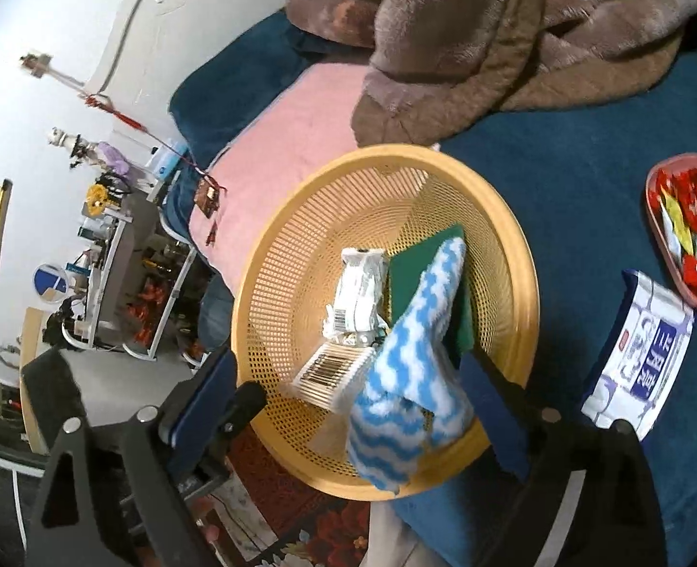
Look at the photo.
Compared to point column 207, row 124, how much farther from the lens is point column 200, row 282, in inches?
18.1in
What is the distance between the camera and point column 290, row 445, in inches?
9.0in
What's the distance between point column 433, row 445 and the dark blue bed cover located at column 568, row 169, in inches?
10.7in
